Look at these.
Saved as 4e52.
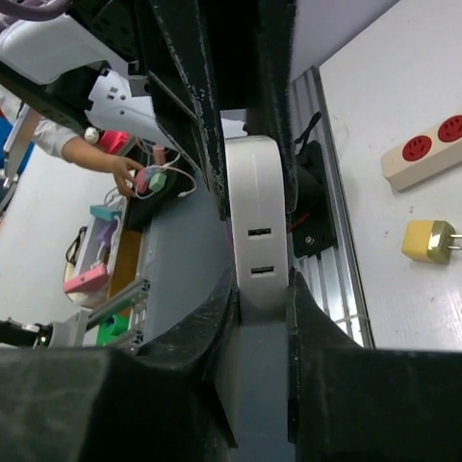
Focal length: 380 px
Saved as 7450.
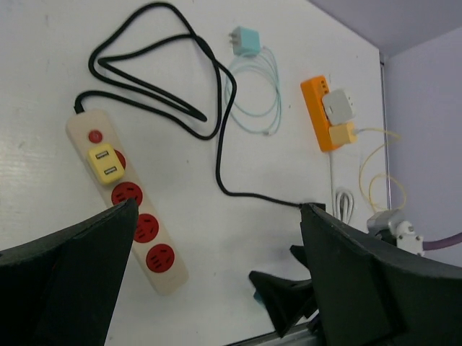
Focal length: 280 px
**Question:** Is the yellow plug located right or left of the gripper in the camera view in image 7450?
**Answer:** left

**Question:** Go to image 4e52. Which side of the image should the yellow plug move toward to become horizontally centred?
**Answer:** left

